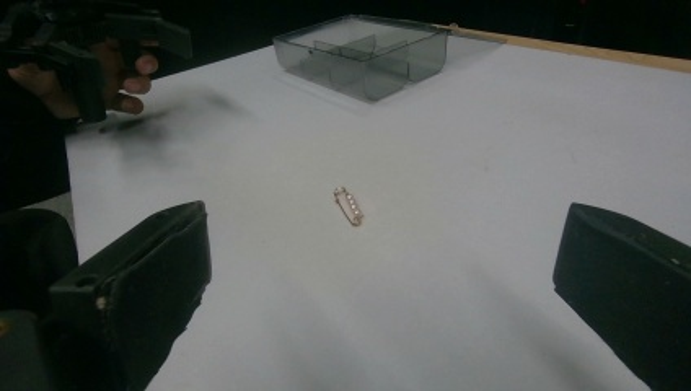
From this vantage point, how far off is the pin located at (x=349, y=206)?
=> Depth: 23.8 centimeters.
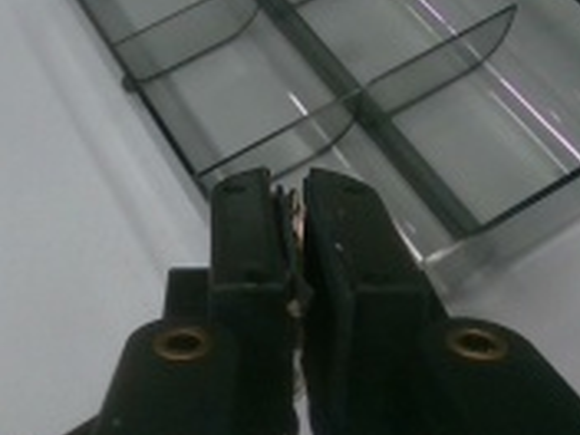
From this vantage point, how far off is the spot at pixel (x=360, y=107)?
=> Depth: 22.7 centimeters.
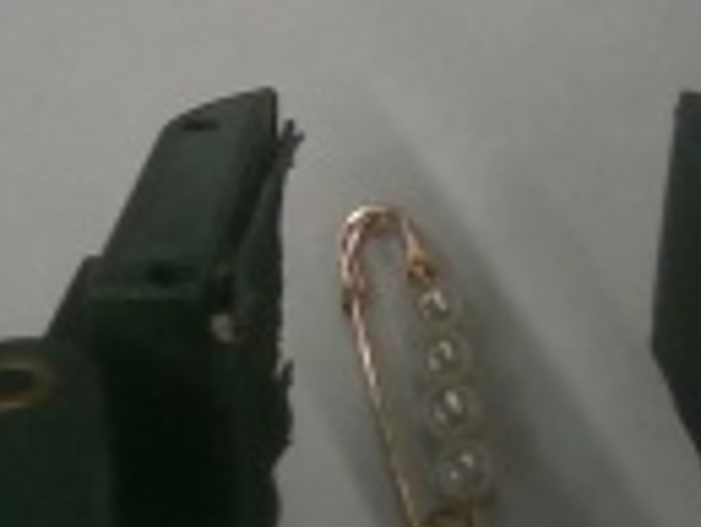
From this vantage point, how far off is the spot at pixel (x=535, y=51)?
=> Depth: 13.7 centimeters.
